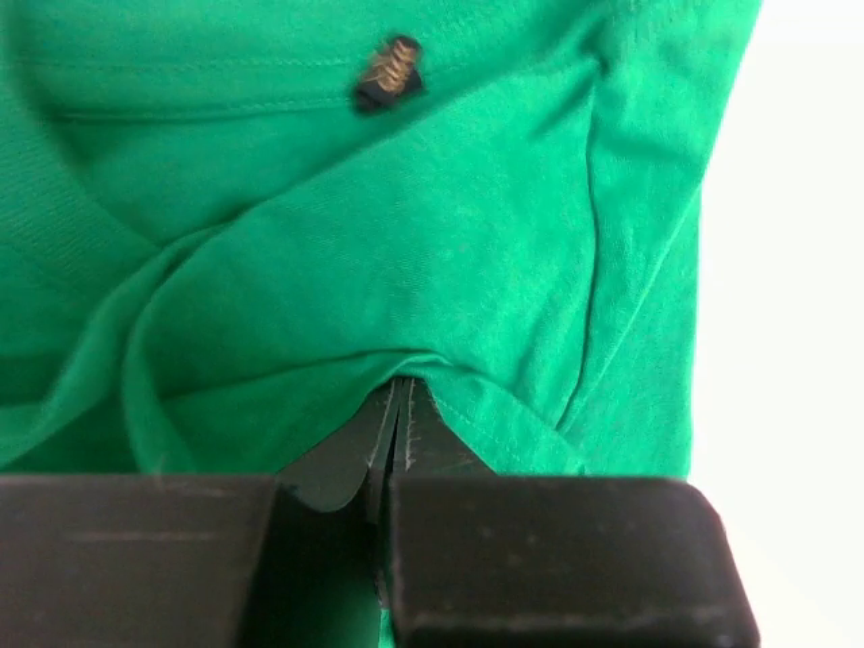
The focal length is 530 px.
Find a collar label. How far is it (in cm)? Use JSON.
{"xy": [388, 70], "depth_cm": 12.7}
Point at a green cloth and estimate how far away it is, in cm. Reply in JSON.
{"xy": [405, 243], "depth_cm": 13.5}
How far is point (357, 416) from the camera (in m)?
0.110
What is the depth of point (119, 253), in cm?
11.8
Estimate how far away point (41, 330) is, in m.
0.115
